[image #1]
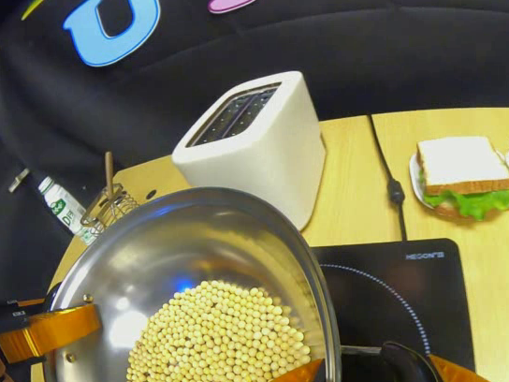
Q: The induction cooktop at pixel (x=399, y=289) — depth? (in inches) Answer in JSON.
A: {"estimate_in": 8.2}
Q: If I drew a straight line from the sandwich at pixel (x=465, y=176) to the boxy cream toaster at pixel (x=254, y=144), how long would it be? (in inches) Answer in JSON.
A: {"estimate_in": 8.8}
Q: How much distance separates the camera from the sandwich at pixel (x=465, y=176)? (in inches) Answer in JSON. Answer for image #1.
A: {"estimate_in": 10.3}
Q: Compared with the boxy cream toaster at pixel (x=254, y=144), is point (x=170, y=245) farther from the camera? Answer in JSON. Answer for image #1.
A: {"estimate": false}
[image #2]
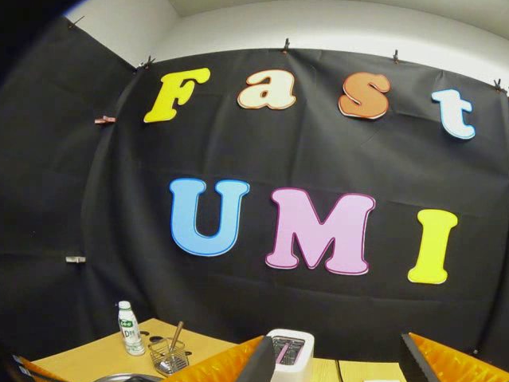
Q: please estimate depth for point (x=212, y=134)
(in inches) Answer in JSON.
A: {"estimate_in": 40.9}
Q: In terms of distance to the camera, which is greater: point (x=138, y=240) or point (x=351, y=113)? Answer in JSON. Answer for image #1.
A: {"estimate": "point (x=351, y=113)"}
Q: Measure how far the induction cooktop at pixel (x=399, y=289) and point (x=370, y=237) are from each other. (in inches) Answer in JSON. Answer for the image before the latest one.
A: {"estimate_in": 4.7}
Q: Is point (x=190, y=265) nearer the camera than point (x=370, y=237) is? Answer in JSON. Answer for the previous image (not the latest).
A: {"estimate": true}
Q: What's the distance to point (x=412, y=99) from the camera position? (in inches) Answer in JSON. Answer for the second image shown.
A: {"estimate_in": 34.8}
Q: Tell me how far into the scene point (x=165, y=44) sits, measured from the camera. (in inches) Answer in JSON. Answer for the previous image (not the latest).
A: {"estimate_in": 25.7}
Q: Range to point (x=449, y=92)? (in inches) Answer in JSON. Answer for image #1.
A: {"estimate_in": 21.8}
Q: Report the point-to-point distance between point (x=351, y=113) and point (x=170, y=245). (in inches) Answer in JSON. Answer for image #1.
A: {"estimate_in": 22.7}
